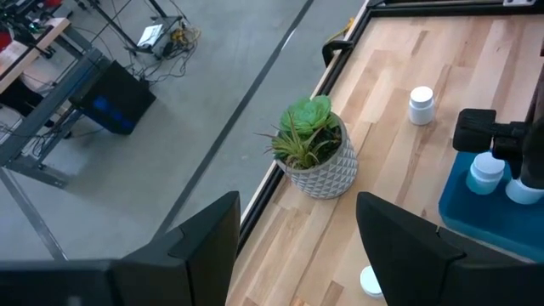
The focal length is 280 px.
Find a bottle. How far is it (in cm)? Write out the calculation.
Location: (422, 101)
Edge pixels: (410, 105), (433, 105)
Apparent size = 433 − 410 = 23 px
Actual size ≈ 4.0 cm
Distance from the camera = focal length × actual size / apparent size = 280 × 4.0 / 23 = 48.7 cm
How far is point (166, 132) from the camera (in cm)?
231.2
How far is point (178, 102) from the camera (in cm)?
245.9
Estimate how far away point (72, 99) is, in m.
2.178
